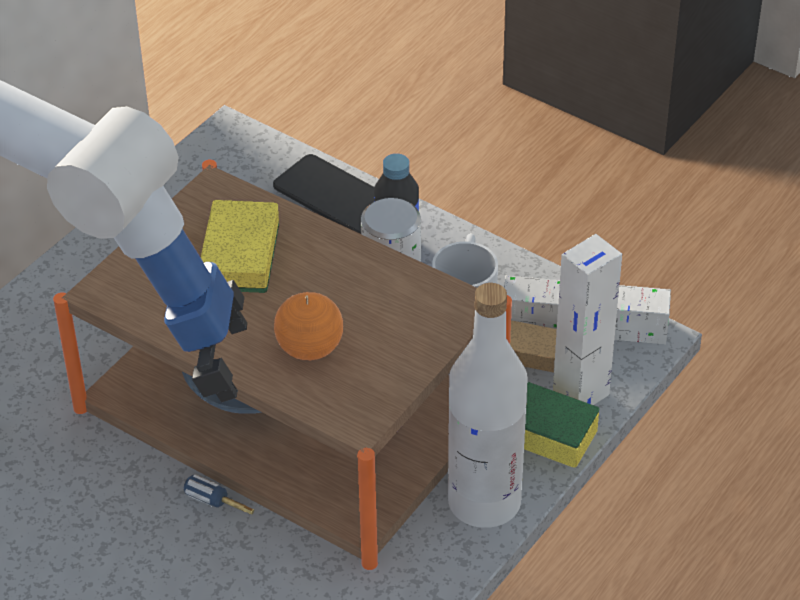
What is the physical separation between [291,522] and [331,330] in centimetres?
23.0

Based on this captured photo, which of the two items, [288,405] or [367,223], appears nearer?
[288,405]

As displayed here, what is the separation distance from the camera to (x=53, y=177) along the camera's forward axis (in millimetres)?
1652

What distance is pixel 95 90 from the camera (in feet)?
8.49

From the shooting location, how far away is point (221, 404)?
7.140 ft

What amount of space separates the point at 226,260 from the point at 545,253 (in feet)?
4.05

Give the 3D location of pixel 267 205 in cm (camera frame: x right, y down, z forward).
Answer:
(-13.9, -9.9, 214.4)

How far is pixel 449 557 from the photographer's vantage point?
2067 millimetres

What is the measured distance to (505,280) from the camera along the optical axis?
2.28 m

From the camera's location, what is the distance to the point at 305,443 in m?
2.15

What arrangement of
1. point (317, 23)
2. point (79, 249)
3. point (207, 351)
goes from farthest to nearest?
point (317, 23) → point (79, 249) → point (207, 351)

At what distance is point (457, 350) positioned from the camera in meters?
2.04

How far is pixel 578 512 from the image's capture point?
2879 mm

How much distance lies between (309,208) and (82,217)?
30.73 inches

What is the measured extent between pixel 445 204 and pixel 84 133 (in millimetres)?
1700

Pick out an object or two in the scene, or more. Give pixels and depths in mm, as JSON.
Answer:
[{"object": "box", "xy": [587, 320], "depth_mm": 2098}, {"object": "bottle", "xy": [487, 419], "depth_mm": 1975}]

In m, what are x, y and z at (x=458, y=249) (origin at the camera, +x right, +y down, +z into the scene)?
(0.066, -0.057, 2.288)
